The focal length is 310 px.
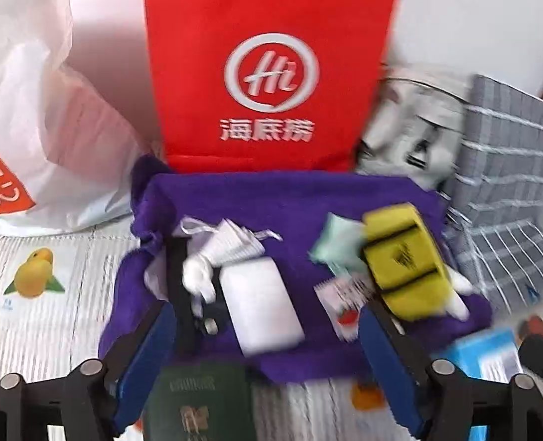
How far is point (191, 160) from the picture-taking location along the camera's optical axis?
34.1cm

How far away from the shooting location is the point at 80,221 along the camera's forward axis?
0.286m

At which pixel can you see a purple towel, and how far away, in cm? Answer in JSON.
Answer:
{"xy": [272, 199], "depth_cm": 36.1}

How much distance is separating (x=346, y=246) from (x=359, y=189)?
96mm

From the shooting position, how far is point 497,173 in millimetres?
312

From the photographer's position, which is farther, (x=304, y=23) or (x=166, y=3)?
(x=304, y=23)

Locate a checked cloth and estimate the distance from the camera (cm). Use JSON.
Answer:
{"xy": [506, 189], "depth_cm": 34.1}

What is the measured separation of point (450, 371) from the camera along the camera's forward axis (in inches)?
2.66

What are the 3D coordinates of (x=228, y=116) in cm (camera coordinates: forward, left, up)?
(29.8, 4.4, 10.5)

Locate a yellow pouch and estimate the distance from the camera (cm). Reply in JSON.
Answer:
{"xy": [404, 266], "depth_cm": 26.5}

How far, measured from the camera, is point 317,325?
28.0 centimetres

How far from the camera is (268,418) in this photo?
0.735 feet

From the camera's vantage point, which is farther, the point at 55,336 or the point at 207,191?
the point at 207,191

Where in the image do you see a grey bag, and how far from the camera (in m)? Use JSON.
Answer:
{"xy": [417, 129], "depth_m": 0.349}

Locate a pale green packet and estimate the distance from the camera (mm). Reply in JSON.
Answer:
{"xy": [337, 246], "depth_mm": 318}

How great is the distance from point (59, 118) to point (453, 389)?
0.289 meters

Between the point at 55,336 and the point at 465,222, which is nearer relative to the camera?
the point at 55,336

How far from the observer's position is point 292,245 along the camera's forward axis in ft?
1.091

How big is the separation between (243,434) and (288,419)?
0.245 feet

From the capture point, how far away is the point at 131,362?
0.073m

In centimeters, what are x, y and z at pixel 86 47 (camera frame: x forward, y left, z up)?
(28.5, 22.7, 21.7)

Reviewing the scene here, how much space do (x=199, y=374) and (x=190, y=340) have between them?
6.1 centimetres

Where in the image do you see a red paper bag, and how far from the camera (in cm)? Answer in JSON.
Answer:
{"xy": [267, 44], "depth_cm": 24.1}
